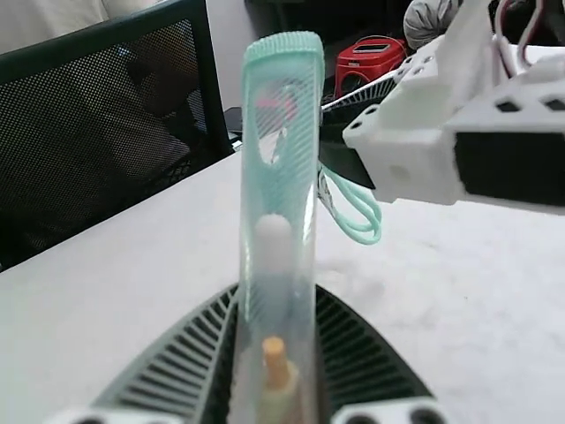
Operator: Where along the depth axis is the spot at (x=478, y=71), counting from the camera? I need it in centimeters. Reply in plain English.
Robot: The distance from the camera to the spot at (x=478, y=71) is 13.9 cm.
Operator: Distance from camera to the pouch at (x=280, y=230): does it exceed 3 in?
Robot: Yes.
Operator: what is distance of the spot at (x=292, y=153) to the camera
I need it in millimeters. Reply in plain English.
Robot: Seen from the camera, the spot at (x=292, y=153) lies at a depth of 145 mm.
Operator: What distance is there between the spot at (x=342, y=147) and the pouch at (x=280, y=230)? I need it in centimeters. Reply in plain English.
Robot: The direct distance between the spot at (x=342, y=147) and the pouch at (x=280, y=230) works out to 5.8 cm.
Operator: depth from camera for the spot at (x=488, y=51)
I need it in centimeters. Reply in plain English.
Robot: The spot at (x=488, y=51) lies at roughly 14.1 cm from the camera.
